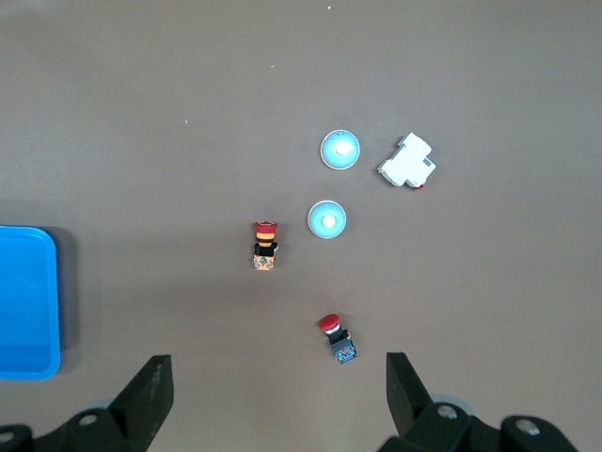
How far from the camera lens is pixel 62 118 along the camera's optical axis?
23.34 inches

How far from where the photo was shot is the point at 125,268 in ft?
2.051

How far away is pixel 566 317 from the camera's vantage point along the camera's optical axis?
25.26 inches

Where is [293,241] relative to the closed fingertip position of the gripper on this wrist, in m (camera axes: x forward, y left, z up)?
(0.459, 0.006, 0.036)

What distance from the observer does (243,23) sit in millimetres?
578

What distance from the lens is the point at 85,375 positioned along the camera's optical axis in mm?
648

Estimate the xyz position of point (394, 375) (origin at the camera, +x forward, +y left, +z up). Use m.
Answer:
(0.133, -0.034, -0.054)

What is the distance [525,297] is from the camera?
636 mm

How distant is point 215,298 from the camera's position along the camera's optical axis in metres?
0.633

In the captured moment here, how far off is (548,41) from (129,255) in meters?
0.779

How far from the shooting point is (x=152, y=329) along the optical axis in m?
0.639

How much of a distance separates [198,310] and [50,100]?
1.389 ft

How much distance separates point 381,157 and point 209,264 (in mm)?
343

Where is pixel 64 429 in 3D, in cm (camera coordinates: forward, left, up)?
(10.1, 6.7, -5.6)

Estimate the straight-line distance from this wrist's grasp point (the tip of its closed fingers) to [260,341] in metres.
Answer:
0.504

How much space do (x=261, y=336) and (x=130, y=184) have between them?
34.5cm

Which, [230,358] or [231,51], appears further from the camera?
[230,358]

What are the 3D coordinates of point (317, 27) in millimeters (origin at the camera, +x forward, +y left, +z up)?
(580, -23, 320)

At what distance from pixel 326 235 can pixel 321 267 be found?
6.6cm

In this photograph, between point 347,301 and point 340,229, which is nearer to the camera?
point 340,229

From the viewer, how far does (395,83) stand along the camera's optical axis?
0.591m

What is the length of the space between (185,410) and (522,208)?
2.276 ft

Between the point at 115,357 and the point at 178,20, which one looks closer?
the point at 178,20

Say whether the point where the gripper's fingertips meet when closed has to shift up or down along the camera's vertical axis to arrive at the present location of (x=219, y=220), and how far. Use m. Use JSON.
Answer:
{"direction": "up", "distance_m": 0.071}

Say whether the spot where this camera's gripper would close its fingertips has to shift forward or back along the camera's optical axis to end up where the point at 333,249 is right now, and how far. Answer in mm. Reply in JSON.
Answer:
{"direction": "forward", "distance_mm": 461}
